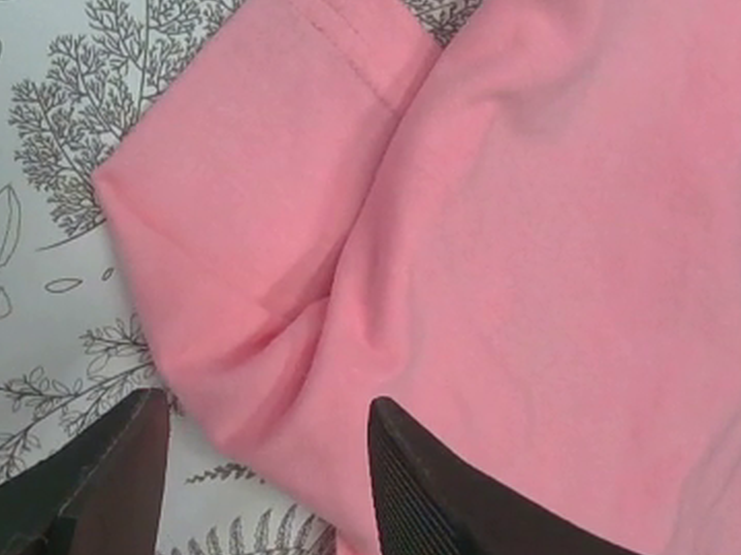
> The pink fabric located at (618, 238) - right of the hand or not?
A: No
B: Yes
B: Yes
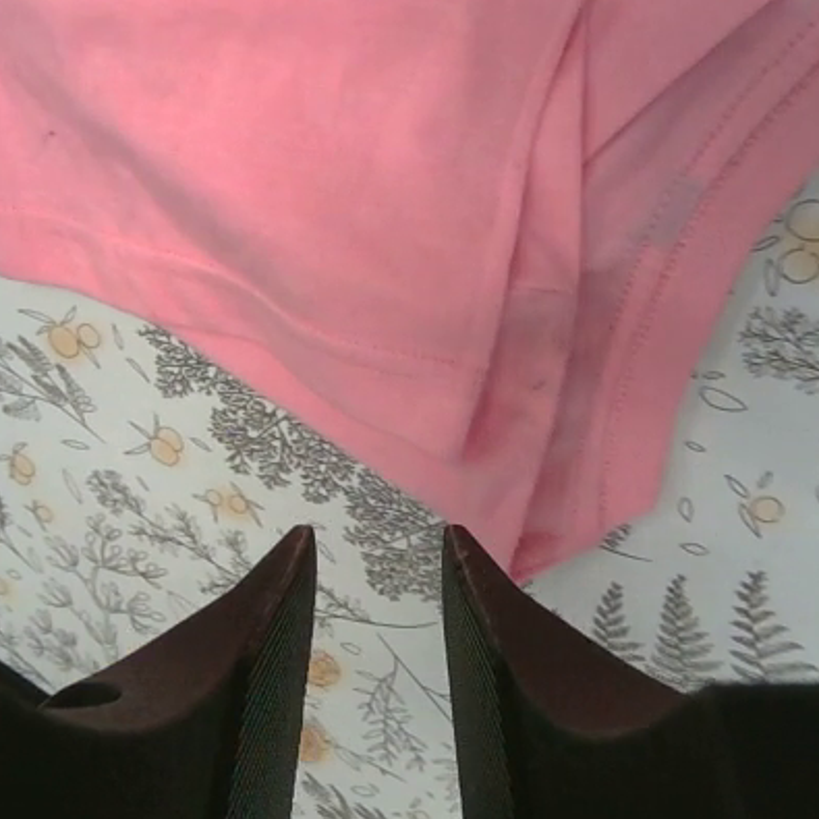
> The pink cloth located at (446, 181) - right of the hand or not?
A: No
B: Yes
B: Yes
